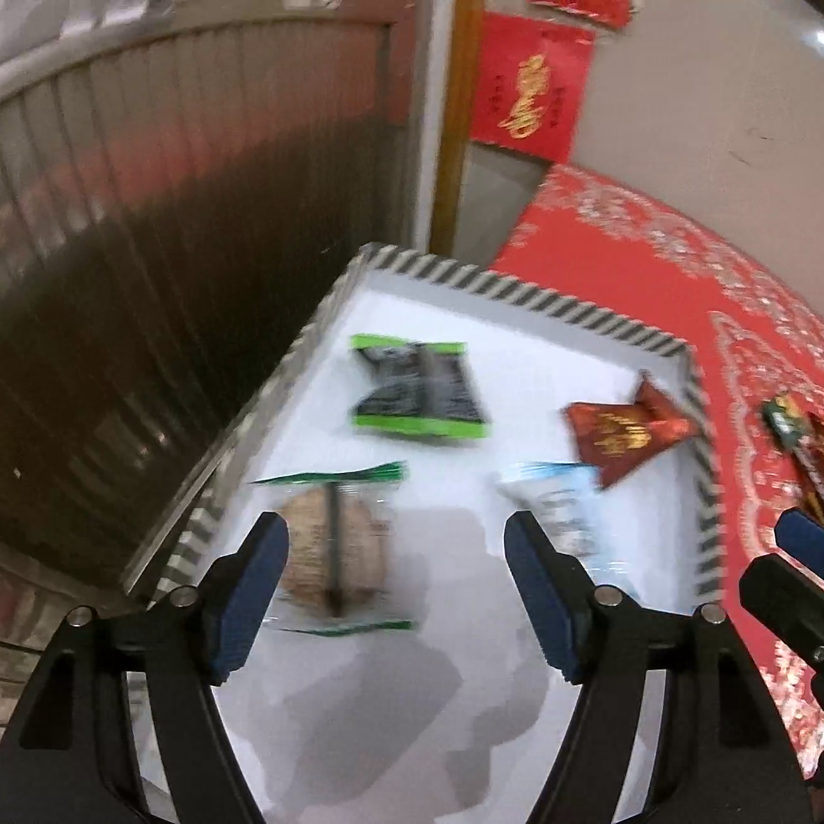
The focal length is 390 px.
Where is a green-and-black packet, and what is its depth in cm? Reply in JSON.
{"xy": [419, 392], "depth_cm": 17.4}
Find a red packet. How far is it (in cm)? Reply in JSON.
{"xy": [622, 431], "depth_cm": 17.5}
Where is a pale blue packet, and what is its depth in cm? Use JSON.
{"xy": [560, 507], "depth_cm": 15.3}
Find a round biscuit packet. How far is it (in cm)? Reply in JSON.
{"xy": [331, 550], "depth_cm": 13.9}
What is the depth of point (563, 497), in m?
0.155
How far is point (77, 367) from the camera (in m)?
0.208
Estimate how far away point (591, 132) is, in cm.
45.9
